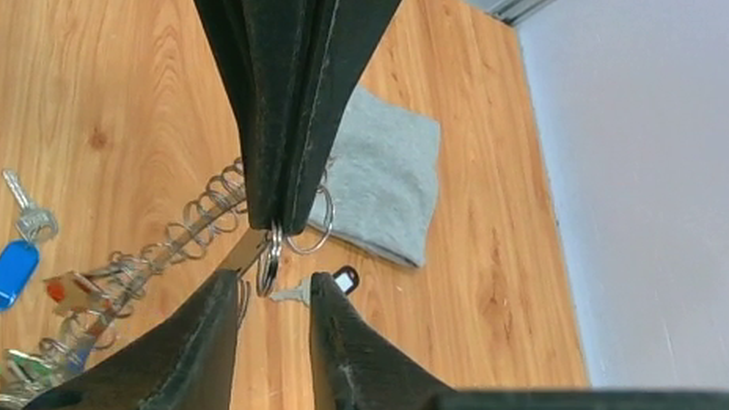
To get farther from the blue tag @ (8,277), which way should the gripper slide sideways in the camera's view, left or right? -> Right
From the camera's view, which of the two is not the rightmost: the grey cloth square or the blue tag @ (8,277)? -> The blue tag
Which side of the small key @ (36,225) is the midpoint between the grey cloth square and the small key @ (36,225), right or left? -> Right
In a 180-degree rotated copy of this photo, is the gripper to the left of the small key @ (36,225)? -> Yes
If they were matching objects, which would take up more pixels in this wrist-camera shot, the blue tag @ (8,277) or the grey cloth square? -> The blue tag
